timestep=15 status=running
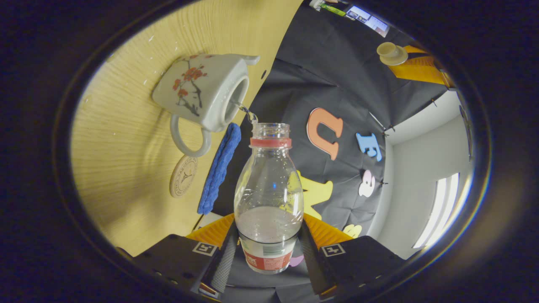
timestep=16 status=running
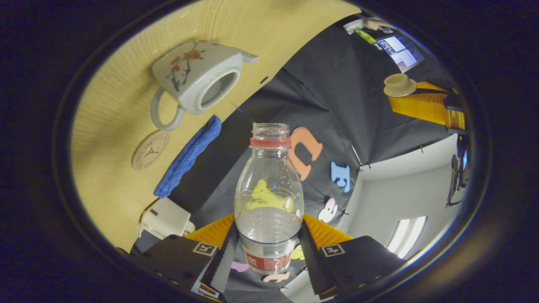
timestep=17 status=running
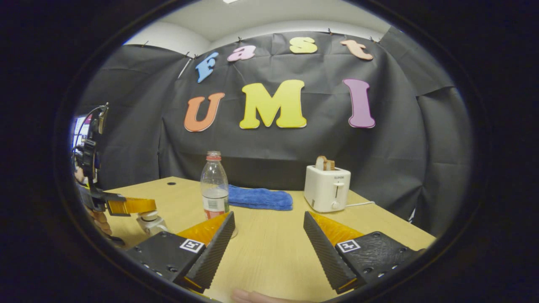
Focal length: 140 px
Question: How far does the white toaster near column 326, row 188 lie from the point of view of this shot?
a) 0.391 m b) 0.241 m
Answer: a) 0.391 m

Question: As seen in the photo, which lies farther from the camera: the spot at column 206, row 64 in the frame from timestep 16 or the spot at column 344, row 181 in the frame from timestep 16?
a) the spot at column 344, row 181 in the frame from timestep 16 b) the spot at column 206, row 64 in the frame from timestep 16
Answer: a) the spot at column 344, row 181 in the frame from timestep 16

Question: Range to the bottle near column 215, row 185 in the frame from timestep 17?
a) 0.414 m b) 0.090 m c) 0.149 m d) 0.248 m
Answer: d) 0.248 m

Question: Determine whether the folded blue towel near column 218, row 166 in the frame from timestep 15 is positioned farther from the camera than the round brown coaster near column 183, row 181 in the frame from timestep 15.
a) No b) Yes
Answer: b) Yes

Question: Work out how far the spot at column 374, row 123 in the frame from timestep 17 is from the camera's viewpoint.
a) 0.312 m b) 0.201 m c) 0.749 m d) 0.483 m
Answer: d) 0.483 m

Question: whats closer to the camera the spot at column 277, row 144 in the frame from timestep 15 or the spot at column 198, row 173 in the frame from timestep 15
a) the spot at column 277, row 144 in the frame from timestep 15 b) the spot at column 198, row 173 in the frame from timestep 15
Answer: a) the spot at column 277, row 144 in the frame from timestep 15

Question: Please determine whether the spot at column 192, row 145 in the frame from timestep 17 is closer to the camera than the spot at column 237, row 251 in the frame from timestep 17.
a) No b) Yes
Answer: a) No

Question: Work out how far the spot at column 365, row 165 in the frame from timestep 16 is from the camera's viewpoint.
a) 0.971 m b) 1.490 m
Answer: b) 1.490 m

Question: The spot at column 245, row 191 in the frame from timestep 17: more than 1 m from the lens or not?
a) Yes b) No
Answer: b) No

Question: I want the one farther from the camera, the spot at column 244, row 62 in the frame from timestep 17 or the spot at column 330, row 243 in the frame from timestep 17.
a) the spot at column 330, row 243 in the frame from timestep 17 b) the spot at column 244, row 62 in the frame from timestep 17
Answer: b) the spot at column 244, row 62 in the frame from timestep 17

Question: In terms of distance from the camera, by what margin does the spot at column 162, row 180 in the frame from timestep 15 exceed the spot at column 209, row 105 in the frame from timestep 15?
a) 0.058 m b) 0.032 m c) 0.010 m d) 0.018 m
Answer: a) 0.058 m

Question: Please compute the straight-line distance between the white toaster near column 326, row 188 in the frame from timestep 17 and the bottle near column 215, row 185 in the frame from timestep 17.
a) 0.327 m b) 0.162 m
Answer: a) 0.327 m

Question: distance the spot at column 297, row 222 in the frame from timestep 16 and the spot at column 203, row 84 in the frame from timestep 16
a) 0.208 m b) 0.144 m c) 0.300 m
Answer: b) 0.144 m

